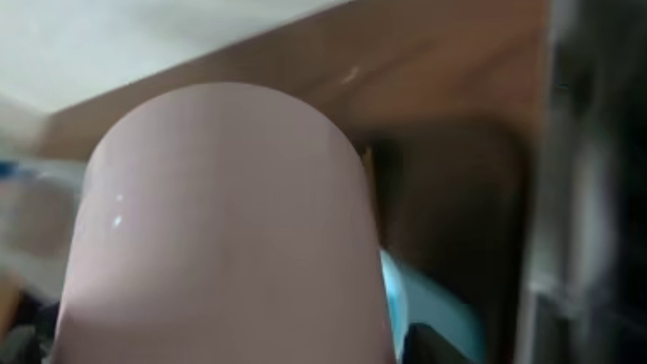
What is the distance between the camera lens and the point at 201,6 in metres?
0.544

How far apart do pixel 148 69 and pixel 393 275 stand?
57.1 cm

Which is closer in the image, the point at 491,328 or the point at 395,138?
the point at 491,328

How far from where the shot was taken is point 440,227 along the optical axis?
1.125ft

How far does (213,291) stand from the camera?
8.2cm

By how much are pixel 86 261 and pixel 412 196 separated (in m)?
0.286

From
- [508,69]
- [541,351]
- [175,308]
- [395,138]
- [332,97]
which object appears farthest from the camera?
[332,97]

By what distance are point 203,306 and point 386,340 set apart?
3.4 centimetres

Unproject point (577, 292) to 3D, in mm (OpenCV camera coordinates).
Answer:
(82, 36, 198)

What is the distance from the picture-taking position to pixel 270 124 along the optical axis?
0.111 m

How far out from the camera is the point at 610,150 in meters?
0.230

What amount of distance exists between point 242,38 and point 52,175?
0.347 m

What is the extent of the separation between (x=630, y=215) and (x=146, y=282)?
219 mm

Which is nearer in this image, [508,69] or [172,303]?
[172,303]

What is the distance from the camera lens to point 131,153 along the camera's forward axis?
103 millimetres

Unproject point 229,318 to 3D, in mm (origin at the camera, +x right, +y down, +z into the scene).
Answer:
(-14, 20, 79)

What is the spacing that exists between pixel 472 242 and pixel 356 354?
25.0cm

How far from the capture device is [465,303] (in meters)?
0.314

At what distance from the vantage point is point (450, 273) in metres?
0.327

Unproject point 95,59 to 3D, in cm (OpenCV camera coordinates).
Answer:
(-31.8, -17.1, 73.3)

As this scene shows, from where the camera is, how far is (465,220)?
0.332 metres

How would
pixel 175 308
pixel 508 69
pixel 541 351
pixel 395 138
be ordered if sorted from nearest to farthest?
pixel 175 308, pixel 541 351, pixel 508 69, pixel 395 138

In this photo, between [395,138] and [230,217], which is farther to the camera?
[395,138]
